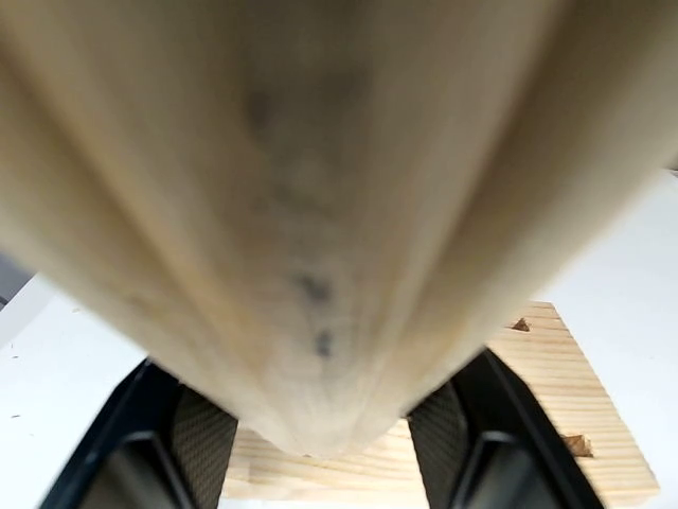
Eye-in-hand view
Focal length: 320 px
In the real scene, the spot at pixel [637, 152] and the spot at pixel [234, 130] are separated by 5 centimeters, point to point.
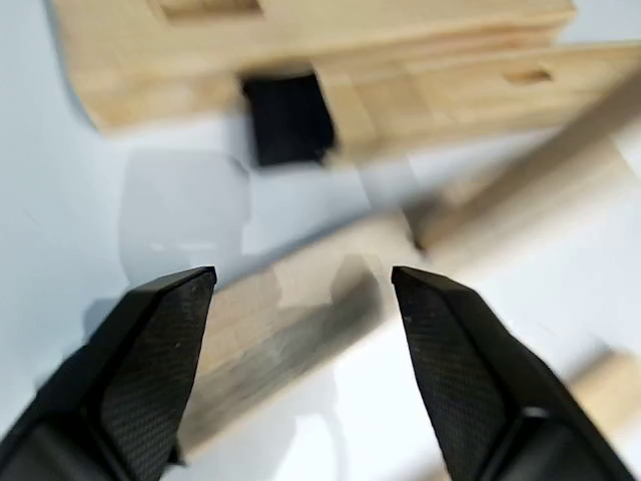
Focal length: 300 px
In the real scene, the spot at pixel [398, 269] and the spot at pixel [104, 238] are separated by 10 centimeters, point to point.
